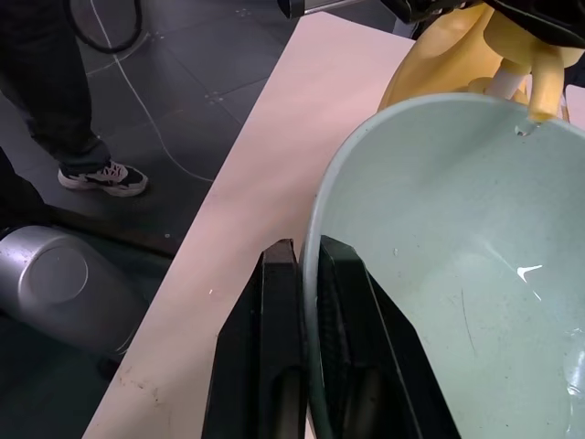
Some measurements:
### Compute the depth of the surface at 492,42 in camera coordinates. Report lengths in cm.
12.3 cm

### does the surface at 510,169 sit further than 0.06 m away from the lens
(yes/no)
yes

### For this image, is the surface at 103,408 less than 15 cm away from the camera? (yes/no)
no

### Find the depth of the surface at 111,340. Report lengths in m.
0.416 m

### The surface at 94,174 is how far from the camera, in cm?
106.0 cm

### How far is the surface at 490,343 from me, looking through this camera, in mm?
135 mm

